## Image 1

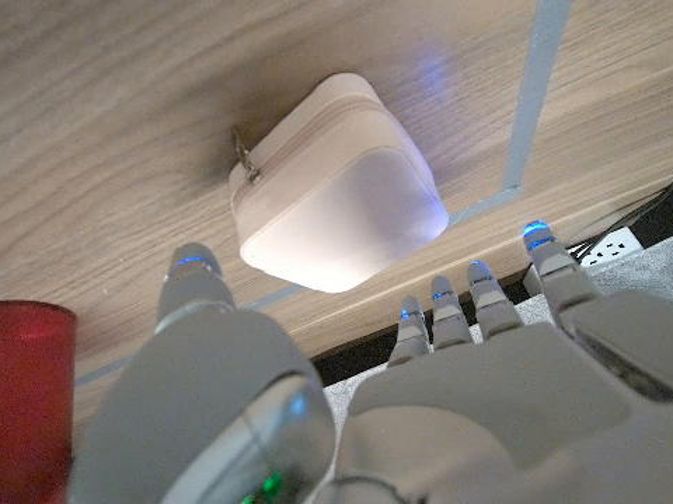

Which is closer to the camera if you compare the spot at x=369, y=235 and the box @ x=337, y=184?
box @ x=337, y=184

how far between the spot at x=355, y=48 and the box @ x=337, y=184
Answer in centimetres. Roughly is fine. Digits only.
6

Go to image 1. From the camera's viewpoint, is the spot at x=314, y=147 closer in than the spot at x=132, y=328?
yes

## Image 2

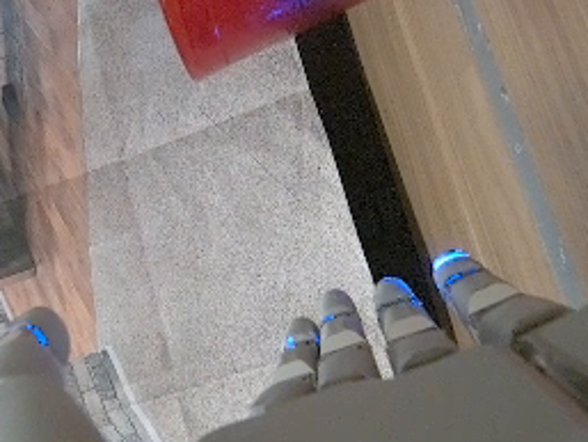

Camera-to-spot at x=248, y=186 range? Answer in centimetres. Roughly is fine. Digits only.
48

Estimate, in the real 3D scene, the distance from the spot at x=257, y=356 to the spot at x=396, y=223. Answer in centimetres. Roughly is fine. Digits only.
18

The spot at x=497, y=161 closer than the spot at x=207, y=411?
yes

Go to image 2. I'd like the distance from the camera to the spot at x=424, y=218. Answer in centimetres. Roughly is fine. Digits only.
46

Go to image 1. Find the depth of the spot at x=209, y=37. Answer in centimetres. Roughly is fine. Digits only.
13

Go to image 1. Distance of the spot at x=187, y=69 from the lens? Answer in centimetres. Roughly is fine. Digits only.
14

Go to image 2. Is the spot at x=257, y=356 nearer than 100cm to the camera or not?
yes

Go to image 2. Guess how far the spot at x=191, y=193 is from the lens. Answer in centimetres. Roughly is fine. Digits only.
48

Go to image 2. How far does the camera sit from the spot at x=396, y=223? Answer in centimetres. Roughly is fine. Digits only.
52

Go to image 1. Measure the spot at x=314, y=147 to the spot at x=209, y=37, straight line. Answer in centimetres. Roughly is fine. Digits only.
5

